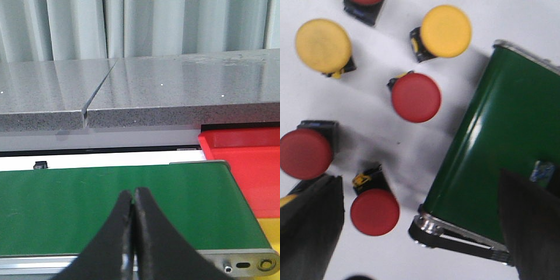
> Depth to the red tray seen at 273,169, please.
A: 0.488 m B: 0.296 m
A: 0.488 m
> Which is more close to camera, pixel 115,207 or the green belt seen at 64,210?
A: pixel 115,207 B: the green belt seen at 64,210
A: pixel 115,207
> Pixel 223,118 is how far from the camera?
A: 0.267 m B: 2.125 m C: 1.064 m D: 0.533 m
D: 0.533 m
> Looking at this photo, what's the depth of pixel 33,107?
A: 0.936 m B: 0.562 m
B: 0.562 m
